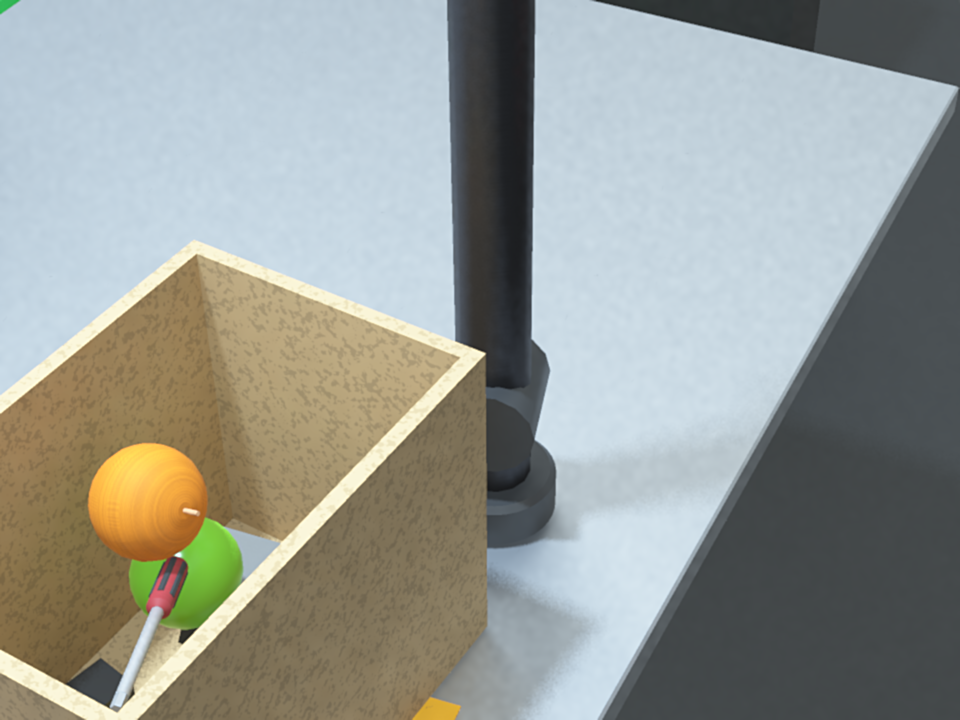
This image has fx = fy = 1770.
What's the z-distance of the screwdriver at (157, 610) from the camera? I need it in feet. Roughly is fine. 3
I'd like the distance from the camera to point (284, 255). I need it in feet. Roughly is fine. 5
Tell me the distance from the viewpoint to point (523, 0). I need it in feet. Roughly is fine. 3
